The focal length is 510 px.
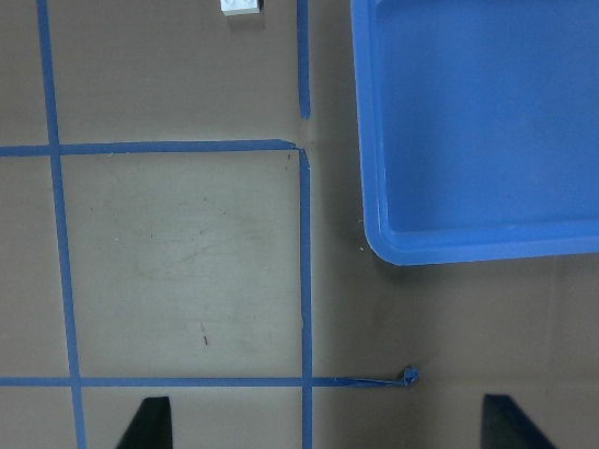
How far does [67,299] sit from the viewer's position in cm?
50.6

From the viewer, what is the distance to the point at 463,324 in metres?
0.502

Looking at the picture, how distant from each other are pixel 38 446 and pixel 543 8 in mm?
656

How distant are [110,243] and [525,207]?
1.308 ft

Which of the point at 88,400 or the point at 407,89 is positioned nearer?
the point at 407,89

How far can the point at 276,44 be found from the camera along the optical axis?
0.460 m

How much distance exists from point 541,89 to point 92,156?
42.0 centimetres

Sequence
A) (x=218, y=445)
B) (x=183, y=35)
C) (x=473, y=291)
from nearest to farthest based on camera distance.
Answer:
(x=183, y=35), (x=473, y=291), (x=218, y=445)

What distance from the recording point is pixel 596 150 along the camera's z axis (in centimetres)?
46.9

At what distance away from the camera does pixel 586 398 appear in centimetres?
51.3

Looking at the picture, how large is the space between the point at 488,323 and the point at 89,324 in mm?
397

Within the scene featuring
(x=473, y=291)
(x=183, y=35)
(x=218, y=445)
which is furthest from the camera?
(x=218, y=445)

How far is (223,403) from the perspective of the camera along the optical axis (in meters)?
0.522

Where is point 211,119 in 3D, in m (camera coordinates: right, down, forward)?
(-0.082, -0.098, 0.473)

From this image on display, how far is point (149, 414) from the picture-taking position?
5.22 inches

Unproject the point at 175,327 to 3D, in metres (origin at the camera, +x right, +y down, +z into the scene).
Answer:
(-0.124, 0.104, 0.509)

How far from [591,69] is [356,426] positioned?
40.7cm

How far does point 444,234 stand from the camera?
1.583 feet

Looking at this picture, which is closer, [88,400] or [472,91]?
[472,91]

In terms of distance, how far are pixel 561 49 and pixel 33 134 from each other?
492 millimetres

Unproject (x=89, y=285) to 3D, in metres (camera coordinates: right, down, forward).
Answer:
(-0.209, 0.061, 0.503)

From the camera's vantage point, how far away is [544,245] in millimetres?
455

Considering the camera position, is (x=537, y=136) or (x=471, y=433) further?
(x=471, y=433)
